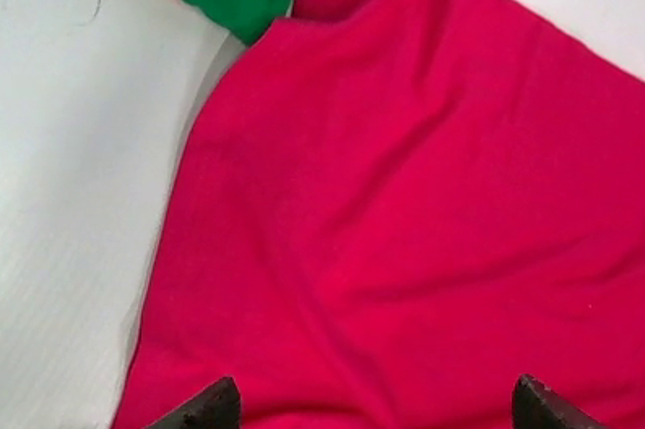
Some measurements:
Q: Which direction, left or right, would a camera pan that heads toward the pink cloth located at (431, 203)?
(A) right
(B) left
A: (A) right
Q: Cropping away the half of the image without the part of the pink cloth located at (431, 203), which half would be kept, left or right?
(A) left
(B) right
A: (B) right
